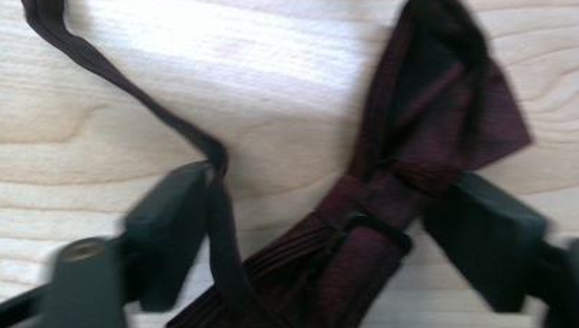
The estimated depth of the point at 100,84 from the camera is 0.10 m.
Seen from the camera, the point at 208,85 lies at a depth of 0.10 m.
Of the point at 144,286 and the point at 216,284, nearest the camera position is the point at 144,286.
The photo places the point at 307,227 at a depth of 0.09 m.
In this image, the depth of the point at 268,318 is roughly 0.09 m.
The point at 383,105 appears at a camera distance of 0.09 m.
